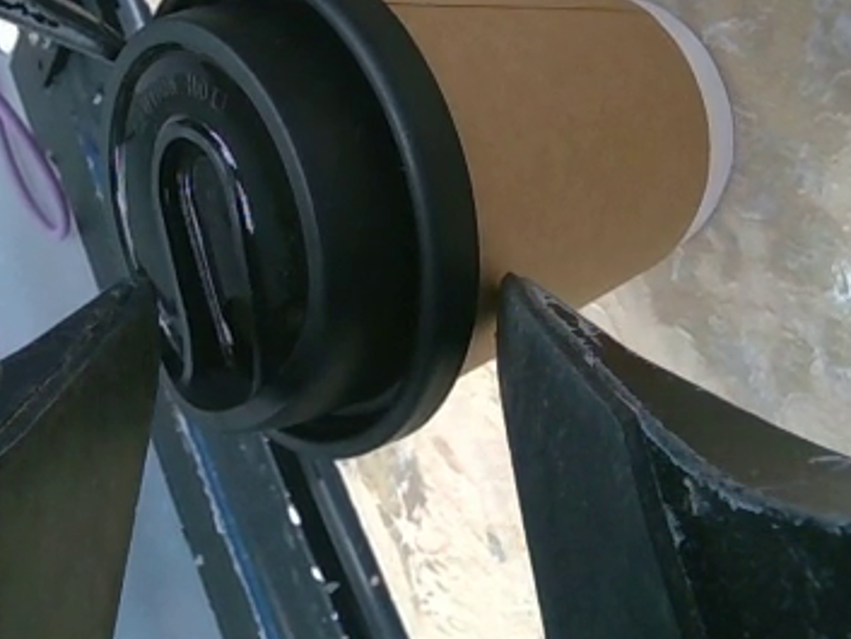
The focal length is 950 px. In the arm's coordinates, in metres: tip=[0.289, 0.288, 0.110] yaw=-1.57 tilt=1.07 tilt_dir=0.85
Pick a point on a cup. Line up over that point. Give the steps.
Cup: at (348, 150)
Spot straight below the gripper: (323, 297)
Gap right in the image: about 0.008 m
Gap up in the image: about 0.025 m
Image right, in the arm's axes = (cos(yaw), sin(yaw)) = (cos(-1.57), sin(-1.57)) = (0.001, -1.000)
Image up, in the arm's axes = (-sin(yaw), cos(yaw)) = (1.000, 0.001)
Move = gap right * image right + gap up * image up = 0.008 * (0.001, -1.000) + 0.025 * (1.000, 0.001) = (0.025, -0.008) m
Target = tip + move = (0.289, 0.288) + (0.025, -0.008) = (0.314, 0.280) m
Length of the move = sqrt(0.025^2 + (-0.008)^2) = 0.026 m
Lined up before moving (within 0.02 m)? 0.026 >= 0.02, so no
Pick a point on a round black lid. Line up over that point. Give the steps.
Round black lid: at (290, 174)
Spot straight below the gripper: (323, 297)
Gap right in the image: about 0.006 m, after correcting for the viewing angle (in raw pixels, the point is left of the landing spot)
Gap up in the image: about 0.022 m
Image right, in the arm's axes = (cos(yaw), sin(yaw)) = (cos(-1.57), sin(-1.57)) = (0.001, -1.000)
Image up, in the arm's axes = (-sin(yaw), cos(yaw)) = (1.000, 0.001)
Move = gap right * image right + gap up * image up = 0.006 * (0.001, -1.000) + 0.022 * (1.000, 0.001) = (0.022, -0.006) m
Target = tip + move = (0.289, 0.288) + (0.022, -0.006) = (0.311, 0.282) m
Length of the move = sqrt(0.022^2 + (-0.006)^2) = 0.023 m
Lined up before moving (within 0.02 m)? 0.023 >= 0.02, so no
